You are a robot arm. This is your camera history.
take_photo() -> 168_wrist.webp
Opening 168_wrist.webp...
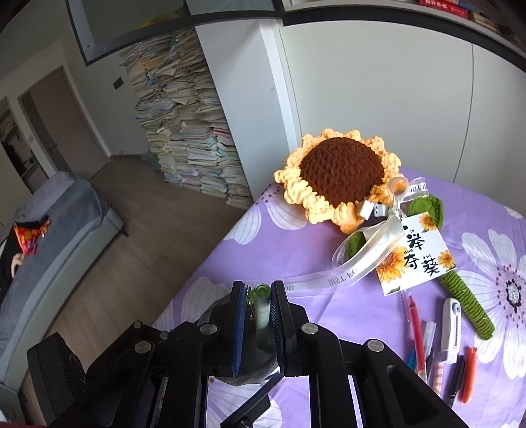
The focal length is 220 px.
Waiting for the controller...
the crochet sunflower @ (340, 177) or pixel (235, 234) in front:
crochet sunflower @ (340, 177)
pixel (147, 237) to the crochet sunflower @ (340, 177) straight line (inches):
48.5
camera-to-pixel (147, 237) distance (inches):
46.7
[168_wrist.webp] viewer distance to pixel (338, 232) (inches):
11.4
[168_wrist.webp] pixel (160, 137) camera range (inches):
47.8
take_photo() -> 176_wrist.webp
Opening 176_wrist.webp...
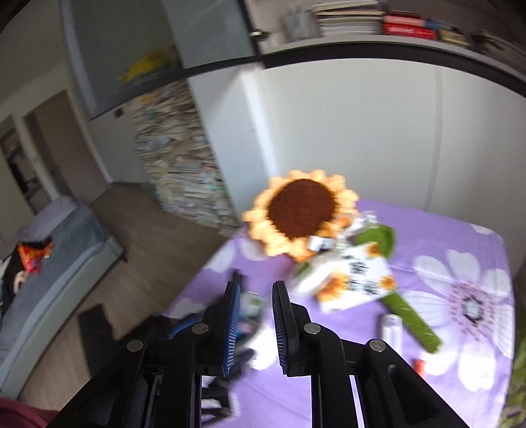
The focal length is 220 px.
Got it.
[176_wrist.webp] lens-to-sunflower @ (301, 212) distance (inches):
13.7
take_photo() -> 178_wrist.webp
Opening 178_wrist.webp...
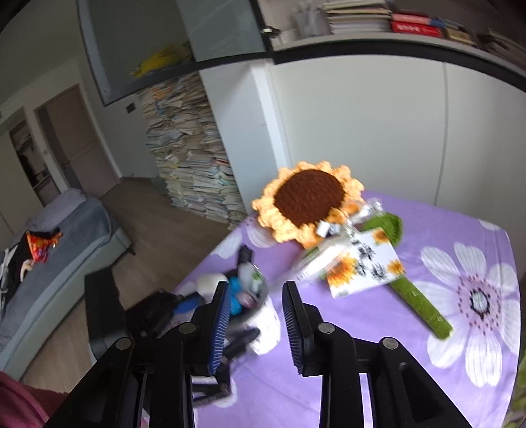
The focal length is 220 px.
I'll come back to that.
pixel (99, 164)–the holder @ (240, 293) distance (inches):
153.8
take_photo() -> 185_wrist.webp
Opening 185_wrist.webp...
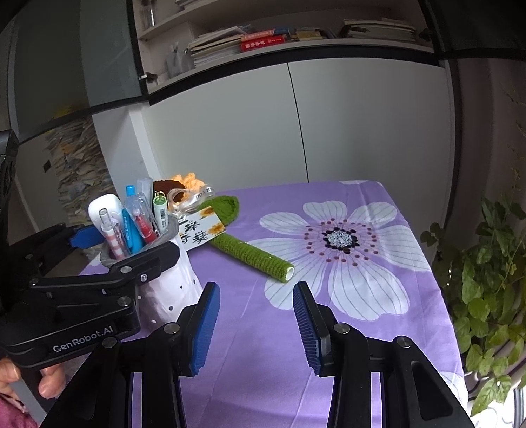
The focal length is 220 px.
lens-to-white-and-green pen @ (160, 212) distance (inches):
5.5
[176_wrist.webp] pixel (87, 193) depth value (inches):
106.4
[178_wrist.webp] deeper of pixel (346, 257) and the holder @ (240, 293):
pixel (346, 257)
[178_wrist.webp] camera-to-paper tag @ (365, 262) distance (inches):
10.5
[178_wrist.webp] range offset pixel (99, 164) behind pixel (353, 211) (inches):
98.2
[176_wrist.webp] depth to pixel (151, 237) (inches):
56.9
